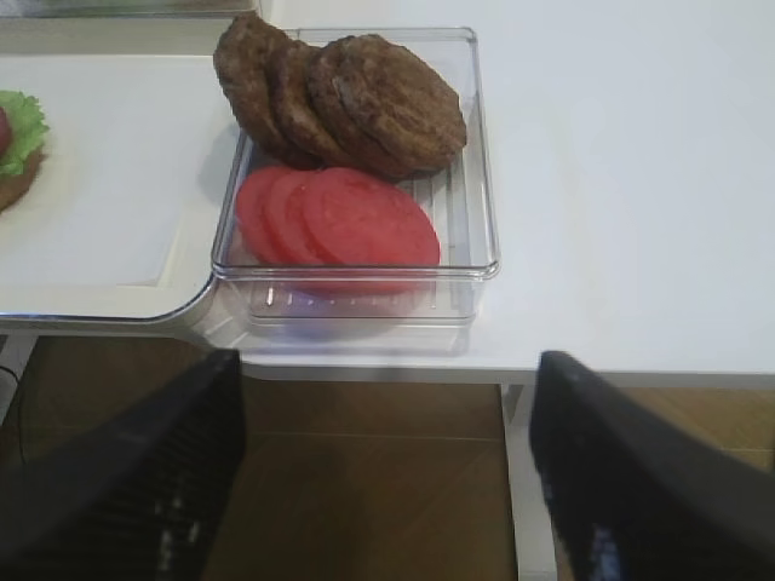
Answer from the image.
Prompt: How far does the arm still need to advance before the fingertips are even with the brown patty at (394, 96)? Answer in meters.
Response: 0.254 m along the approach axis.

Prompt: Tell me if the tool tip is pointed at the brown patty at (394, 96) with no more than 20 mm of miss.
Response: No

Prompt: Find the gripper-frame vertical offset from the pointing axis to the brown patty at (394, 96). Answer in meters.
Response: It's 0.036 m up in the gripper's frame.

